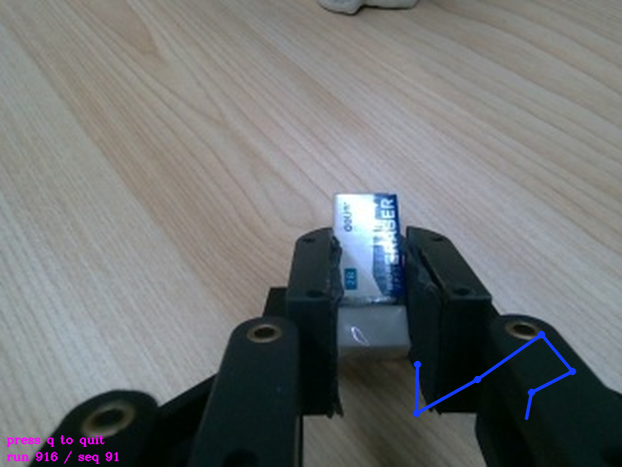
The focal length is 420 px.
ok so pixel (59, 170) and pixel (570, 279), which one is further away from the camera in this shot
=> pixel (59, 170)
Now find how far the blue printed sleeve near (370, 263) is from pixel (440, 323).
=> Somewhere around 2.3 centimetres.
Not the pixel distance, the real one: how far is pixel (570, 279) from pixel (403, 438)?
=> Estimated: 6.3 centimetres.
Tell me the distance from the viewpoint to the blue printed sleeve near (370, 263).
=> The depth is 8.8 centimetres.
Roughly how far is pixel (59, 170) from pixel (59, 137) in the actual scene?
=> It's about 1.6 centimetres.
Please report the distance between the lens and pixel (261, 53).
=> Roughly 16.8 centimetres.
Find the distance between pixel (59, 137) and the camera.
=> The depth is 15.2 centimetres.
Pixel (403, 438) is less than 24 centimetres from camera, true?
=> yes
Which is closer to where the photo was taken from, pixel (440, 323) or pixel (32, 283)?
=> Pixel (440, 323) is in front.
